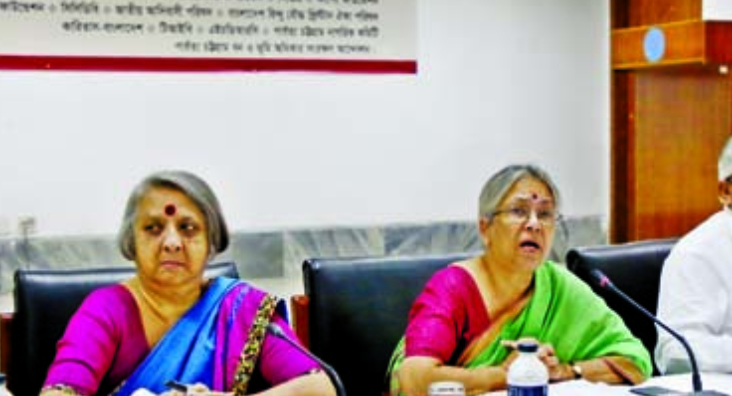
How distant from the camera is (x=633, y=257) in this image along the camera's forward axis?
310 centimetres

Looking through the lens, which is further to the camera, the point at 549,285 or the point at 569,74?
the point at 569,74

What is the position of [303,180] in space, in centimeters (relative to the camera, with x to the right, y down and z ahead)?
(-22, -6, 434)

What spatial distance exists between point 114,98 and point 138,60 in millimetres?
149

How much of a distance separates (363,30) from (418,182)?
591 mm

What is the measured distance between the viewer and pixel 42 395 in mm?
2202

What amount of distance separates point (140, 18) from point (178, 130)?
393 mm

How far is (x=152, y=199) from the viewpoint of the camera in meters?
2.43

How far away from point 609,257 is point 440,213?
1.54 metres

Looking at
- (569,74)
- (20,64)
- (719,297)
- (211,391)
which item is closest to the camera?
(211,391)

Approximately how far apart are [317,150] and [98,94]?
797 mm

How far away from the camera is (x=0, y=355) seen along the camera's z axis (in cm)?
275

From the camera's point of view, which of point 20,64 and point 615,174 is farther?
point 615,174

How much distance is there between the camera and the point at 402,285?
2885mm

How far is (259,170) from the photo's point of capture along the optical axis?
4.28 meters

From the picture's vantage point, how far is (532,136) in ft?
15.4

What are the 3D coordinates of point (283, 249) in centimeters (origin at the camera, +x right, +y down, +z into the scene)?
(-29, 18, 430)

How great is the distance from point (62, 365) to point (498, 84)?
8.76 feet

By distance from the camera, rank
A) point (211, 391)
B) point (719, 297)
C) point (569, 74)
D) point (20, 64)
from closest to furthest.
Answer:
point (211, 391)
point (719, 297)
point (20, 64)
point (569, 74)

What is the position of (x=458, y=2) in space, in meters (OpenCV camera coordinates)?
(0.34, -0.72, 4.55)

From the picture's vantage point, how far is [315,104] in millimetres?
4363

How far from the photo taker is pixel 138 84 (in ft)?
13.5

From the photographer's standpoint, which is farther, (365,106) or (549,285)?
(365,106)
